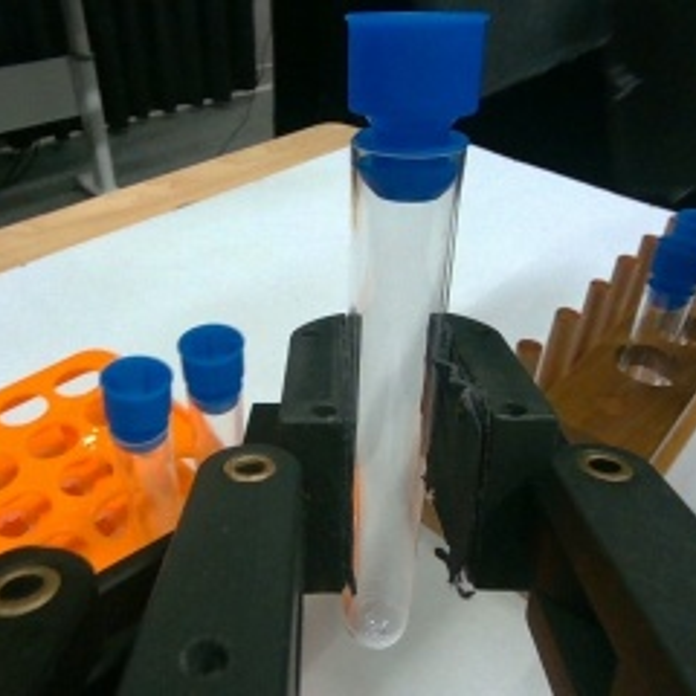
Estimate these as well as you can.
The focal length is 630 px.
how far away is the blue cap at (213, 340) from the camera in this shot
Roughly 6.2 in.
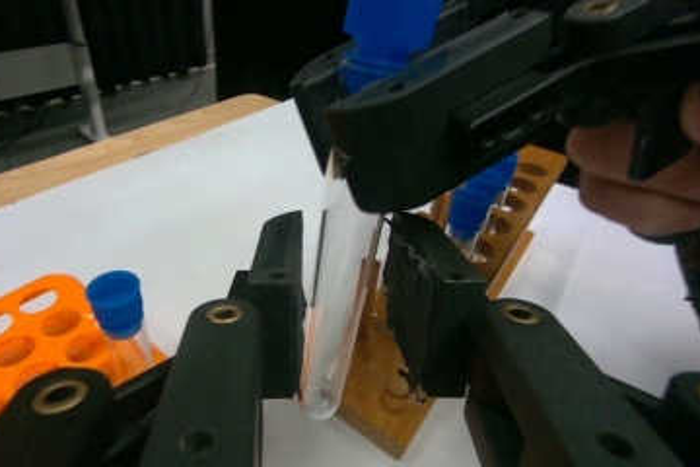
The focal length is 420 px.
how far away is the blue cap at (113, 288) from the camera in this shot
Roughly 5.3 in.
